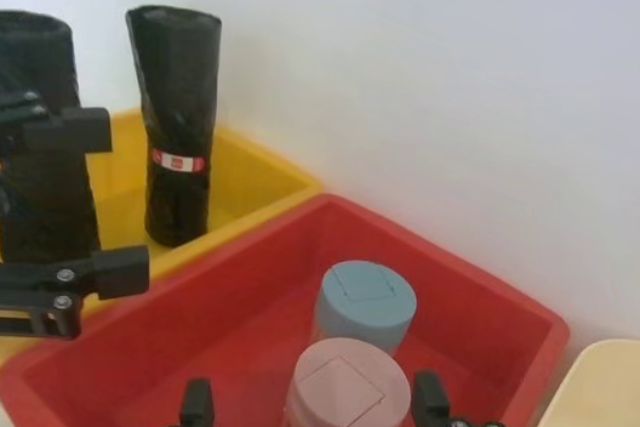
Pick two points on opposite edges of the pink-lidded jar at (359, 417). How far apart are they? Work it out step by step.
Physical size ≈ 4.7 cm
Endpoints: (285, 406), (401, 424)
Size in the image = √((401 - 285)² + (424 - 406)²) = 117 px
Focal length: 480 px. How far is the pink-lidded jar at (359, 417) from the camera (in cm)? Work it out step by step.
Distance from the camera = focal length · physical size / size in the image = 480 · 4.7 / 117 = 19.3 cm
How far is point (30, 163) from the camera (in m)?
0.245
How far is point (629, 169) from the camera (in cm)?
23.7
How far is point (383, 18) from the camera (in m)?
0.286
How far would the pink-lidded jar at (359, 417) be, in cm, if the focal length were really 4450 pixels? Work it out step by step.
Distance from the camera = focal length · physical size / size in the image = 4450 · 4.7 / 117 = 178.8 cm
